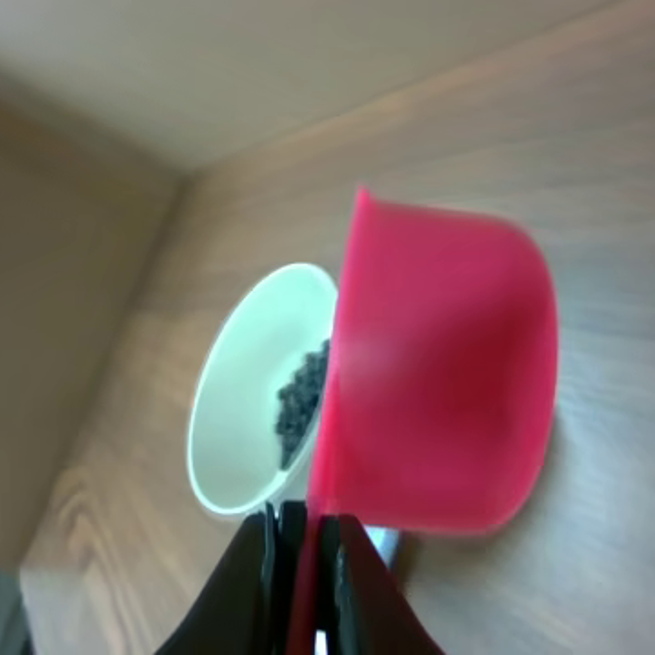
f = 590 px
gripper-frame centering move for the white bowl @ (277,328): 2.3 centimetres to the left, then 11.7 centimetres down.
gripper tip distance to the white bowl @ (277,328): 35.7 centimetres.
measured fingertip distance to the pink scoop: 3.9 centimetres.
